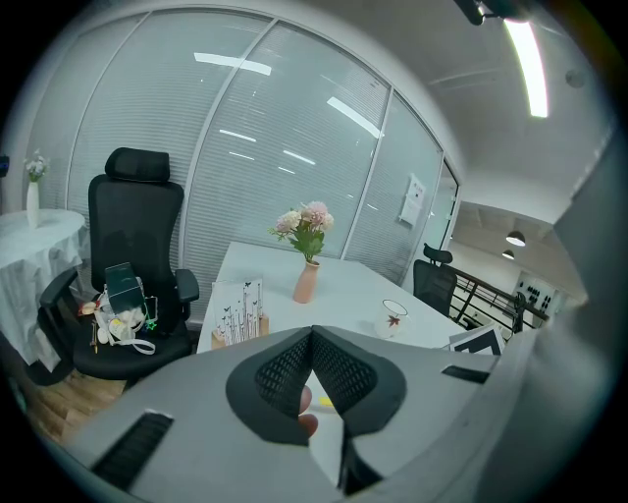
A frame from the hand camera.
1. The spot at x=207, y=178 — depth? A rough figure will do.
approx. 0.66 metres
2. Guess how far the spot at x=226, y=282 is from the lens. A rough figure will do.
approx. 0.19 metres
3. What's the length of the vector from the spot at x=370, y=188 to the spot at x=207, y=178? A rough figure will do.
approx. 1.12 metres
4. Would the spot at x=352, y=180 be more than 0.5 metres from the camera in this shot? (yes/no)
yes
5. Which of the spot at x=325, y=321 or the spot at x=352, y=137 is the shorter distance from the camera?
the spot at x=325, y=321
